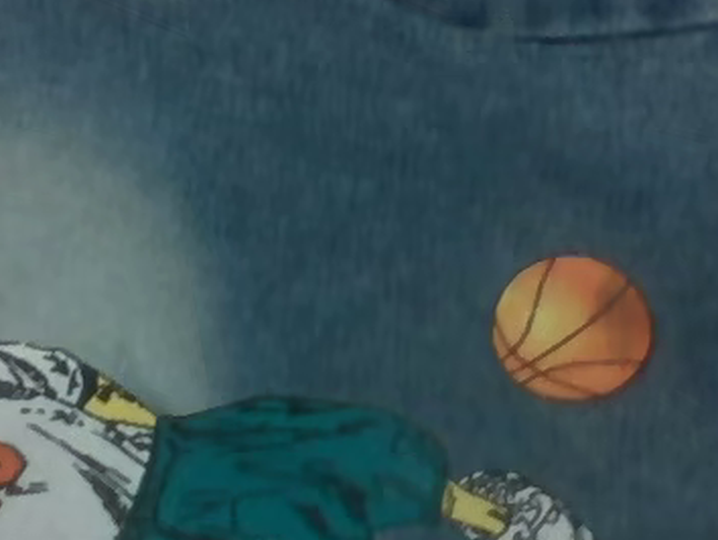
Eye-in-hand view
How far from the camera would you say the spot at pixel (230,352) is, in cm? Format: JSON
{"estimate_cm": 20.5}
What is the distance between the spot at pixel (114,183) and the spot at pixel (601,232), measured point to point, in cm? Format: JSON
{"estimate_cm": 8.2}
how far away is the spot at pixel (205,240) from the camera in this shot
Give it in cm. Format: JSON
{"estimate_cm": 20.9}
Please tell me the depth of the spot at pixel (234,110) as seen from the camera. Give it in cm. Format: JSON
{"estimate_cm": 21.5}
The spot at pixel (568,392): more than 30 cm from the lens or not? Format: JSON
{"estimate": false}
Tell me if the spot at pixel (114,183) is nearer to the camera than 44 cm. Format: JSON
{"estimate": true}
